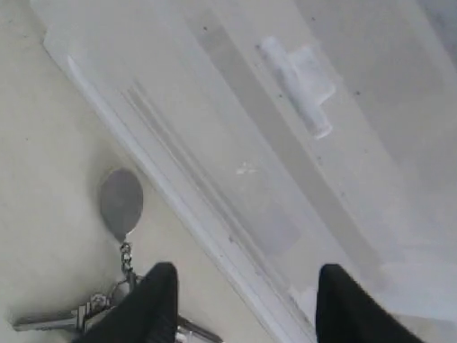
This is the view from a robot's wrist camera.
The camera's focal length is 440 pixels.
### What is the full left/right, up/down, forward/back move of the jaws toward the white tab handle located at x=299, y=82?
A) right 1 cm, up 5 cm and forward 1 cm B) right 1 cm, down 5 cm and forward 1 cm
A) right 1 cm, up 5 cm and forward 1 cm

### Can you tell how far the tag located at x=120, y=203 is from the camera?
A) 26 cm B) 45 cm C) 77 cm D) 131 cm
A) 26 cm

### Checking alignment with the tag located at x=120, y=203: does the arm go left or right?
A) left B) right
A) left

